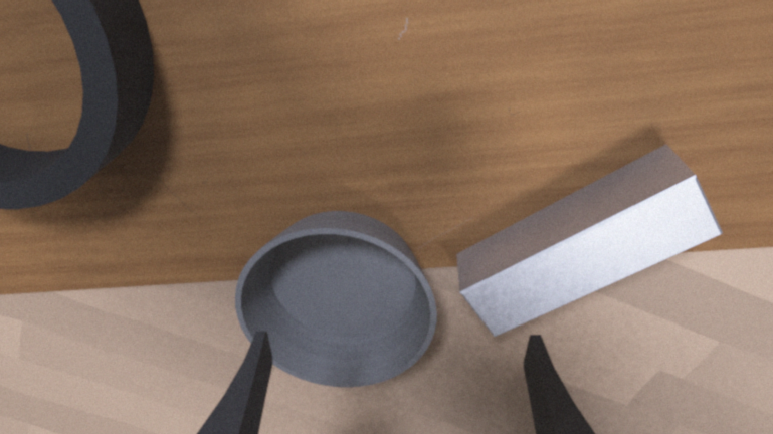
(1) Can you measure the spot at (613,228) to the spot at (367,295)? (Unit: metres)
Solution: about 0.089 meters
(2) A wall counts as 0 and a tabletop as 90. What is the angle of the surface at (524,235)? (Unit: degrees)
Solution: about 0 degrees
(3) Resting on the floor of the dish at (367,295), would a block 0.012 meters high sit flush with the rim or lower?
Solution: yes
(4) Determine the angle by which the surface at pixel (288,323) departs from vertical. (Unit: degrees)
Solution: about 17 degrees
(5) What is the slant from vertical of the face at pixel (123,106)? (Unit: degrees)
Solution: about 0 degrees
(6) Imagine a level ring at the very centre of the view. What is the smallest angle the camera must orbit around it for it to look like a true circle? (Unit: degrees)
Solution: about 30 degrees
